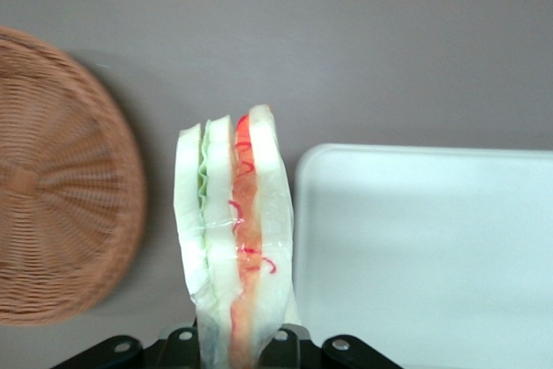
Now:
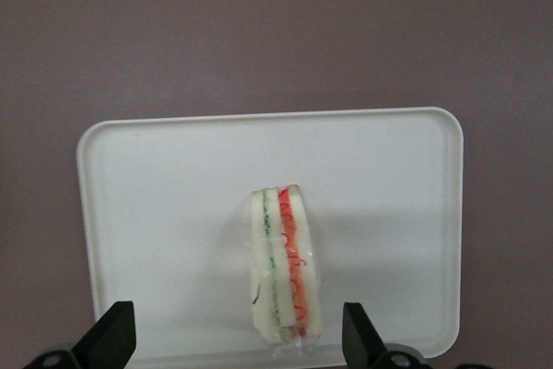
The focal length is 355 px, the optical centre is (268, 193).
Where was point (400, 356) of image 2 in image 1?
on the gripper
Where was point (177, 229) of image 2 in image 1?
[376, 248]
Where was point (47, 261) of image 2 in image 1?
hidden
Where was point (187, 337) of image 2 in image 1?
hidden
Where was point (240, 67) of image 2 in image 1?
[463, 99]
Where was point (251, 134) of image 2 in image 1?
[463, 166]
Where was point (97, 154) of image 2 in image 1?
[313, 172]
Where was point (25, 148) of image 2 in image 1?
hidden
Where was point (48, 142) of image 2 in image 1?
hidden
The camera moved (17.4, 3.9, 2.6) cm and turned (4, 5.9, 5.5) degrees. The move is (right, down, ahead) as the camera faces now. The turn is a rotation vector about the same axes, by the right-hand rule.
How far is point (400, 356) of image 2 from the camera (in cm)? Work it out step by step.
Same point in image 1: it moves with the camera, so can't triangulate
Estimated depth ≈ 10.4 cm
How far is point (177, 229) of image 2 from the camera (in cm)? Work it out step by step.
Same point in image 1: (376, 248)
Lens distortion: small
Without the rotation = (376, 248) rotated by (-4, -5.9, -5.5) degrees = (344, 263)
Disparity in x = 344 - 177 = 167 px
Pixels from centre = 344 - 268 = 76 px
Depth = (focal length × move right - pixels from centre × move ahead) / disparity = (355 × 17.4 - 76 × 2.6) / 167 = (6177 - 197.6) / 167 = 5979.4 / 167 = 35.8 cm
